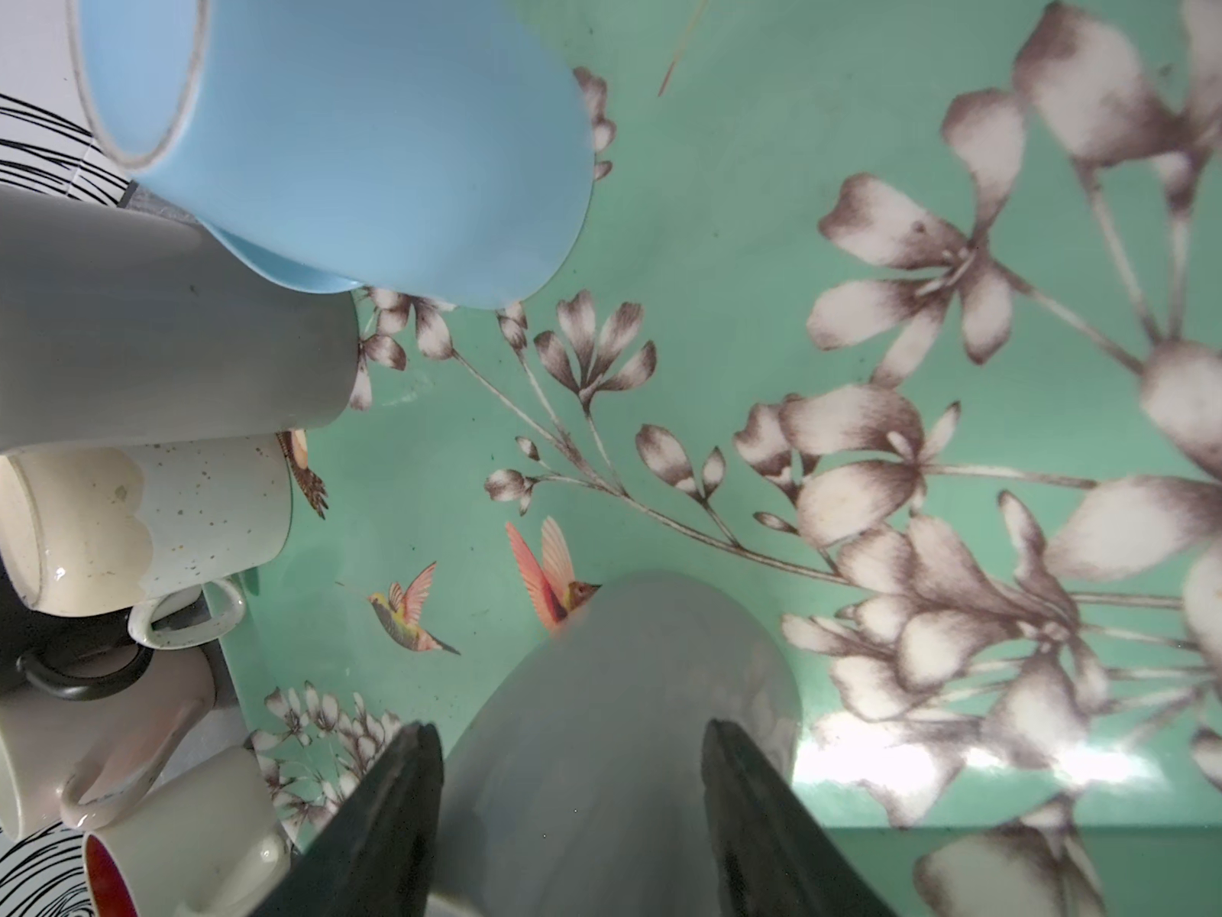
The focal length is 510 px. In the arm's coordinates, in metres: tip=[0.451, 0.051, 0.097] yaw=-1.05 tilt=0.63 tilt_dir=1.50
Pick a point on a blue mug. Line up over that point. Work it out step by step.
Blue mug: pixel (367, 138)
Spot straight below the gripper: (699, 595)
Offset right in the picture: about -0.044 m
Offset up in the picture: about 0.107 m
Picture right, in the arm's axes = (cos(yaw), sin(yaw)) = (cos(-1.05), sin(-1.05)) = (0.498, -0.867)
Picture up, in the arm's axes = (-sin(yaw), cos(yaw)) = (0.867, 0.498)
Move = offset right * picture right + offset up * picture up = -0.044 * (0.498, -0.867) + 0.107 * (0.867, 0.498) = (0.071, 0.091) m
New position = tip + move = (0.451, 0.051) + (0.071, 0.091) = (0.522, 0.142) m
Length of the move = sqrt(0.071^2 + 0.091^2) = 0.115 m
Already lined up (within 0.02 m)? 0.115 >= 0.02, so no
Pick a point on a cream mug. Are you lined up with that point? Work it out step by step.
Cream mug: pixel (127, 523)
Spot straight below the gripper: (699, 595)
Offset right in the picture: about -0.222 m
Offset up in the picture: about 0.009 m
Picture right, in the arm's axes = (cos(yaw), sin(yaw)) = (cos(-1.05), sin(-1.05)) = (0.498, -0.867)
Picture up, in the arm's axes = (-sin(yaw), cos(yaw)) = (0.867, 0.498)
Move = offset right * picture right + offset up * picture up = -0.222 * (0.498, -0.867) + 0.009 * (0.867, 0.498) = (-0.103, 0.197) m
New position = tip + move = (0.451, 0.051) + (-0.103, 0.197) = (0.348, 0.248) m
Length of the move = sqrt((-0.103)^2 + 0.197^2) = 0.222 m
Lined up (within 0.02 m)? 0.222 >= 0.02, so no
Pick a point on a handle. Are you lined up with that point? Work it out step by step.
Handle: pixel (204, 632)
Spot straight below the gripper: (699, 595)
Offset right in the picture: about -0.269 m
Offset up in the picture: about -0.065 m
Picture right, in the arm's axes = (cos(yaw), sin(yaw)) = (cos(-1.05), sin(-1.05)) = (0.498, -0.867)
Picture up, in the arm's axes = (-sin(yaw), cos(yaw)) = (0.867, 0.498)
Move = offset right * picture right + offset up * picture up = -0.269 * (0.498, -0.867) + (-0.065) * (0.867, 0.498) = (-0.190, 0.201) m
New position = tip + move = (0.451, 0.051) + (-0.190, 0.201) = (0.261, 0.252) m
Length of the move = sqrt((-0.190)^2 + 0.201^2) = 0.277 m
Lined up (within 0.02 m)? 0.277 >= 0.02, so no
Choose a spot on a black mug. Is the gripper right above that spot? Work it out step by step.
Black mug: pixel (5, 644)
Spot straight below the gripper: (699, 595)
Offset right in the picture: about -0.330 m
Offset up in the picture: about -0.059 m
Picture right, in the arm's axes = (cos(yaw), sin(yaw)) = (cos(-1.05), sin(-1.05)) = (0.498, -0.867)
Picture up, in the arm's axes = (-sin(yaw), cos(yaw)) = (0.867, 0.498)
Move = offset right * picture right + offset up * picture up = -0.330 * (0.498, -0.867) + (-0.059) * (0.867, 0.498) = (-0.215, 0.257) m
New position = tip + move = (0.451, 0.051) + (-0.215, 0.257) = (0.236, 0.308) m
Length of the move = sqrt((-0.215)^2 + 0.257^2) = 0.335 m
Lined up (within 0.02 m)? 0.335 >= 0.02, so no
